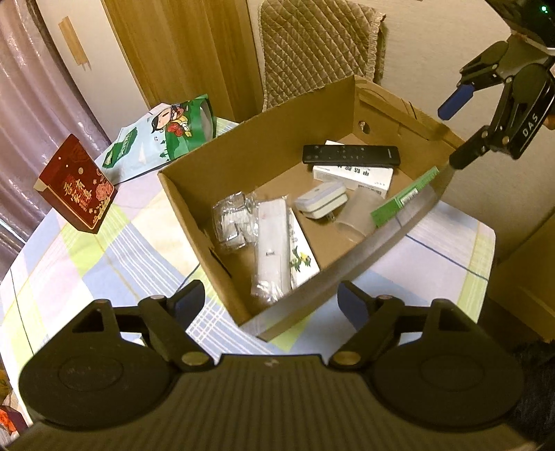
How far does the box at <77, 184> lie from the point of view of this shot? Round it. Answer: 35cm.
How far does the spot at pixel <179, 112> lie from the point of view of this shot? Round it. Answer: 44cm.
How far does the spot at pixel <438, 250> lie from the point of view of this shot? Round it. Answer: 30cm.
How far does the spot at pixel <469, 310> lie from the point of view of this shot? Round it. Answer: 25cm.
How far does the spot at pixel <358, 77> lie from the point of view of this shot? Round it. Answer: 34cm.
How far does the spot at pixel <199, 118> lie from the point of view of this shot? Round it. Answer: 43cm.
